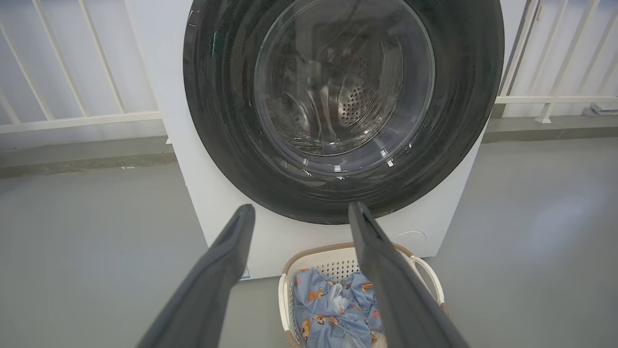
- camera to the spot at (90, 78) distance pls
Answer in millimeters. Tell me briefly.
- Seen from the camera, the spot at (90, 78) lies at a depth of 1057 millimeters.
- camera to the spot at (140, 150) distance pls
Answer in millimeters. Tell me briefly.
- Seen from the camera, the spot at (140, 150) lies at a depth of 1223 millimeters.
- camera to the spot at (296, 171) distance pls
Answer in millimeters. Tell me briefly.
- Seen from the camera, the spot at (296, 171) lies at a depth of 451 millimeters.
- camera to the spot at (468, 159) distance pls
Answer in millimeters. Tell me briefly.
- Seen from the camera, the spot at (468, 159) lies at a depth of 499 millimeters.
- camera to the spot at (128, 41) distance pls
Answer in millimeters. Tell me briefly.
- Seen from the camera, the spot at (128, 41) lies at a depth of 1001 millimeters.
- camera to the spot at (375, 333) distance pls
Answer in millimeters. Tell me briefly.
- Seen from the camera, the spot at (375, 333) lies at a depth of 487 millimeters.
